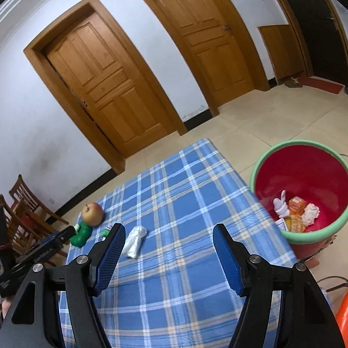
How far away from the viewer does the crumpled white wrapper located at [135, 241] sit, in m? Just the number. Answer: 0.30
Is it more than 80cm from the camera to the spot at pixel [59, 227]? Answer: Yes.
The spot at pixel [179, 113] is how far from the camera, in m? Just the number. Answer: 1.76
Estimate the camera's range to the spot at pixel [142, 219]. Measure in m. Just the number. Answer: 0.37
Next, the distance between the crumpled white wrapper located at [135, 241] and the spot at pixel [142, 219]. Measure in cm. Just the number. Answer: 7
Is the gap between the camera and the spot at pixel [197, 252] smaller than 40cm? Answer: Yes.
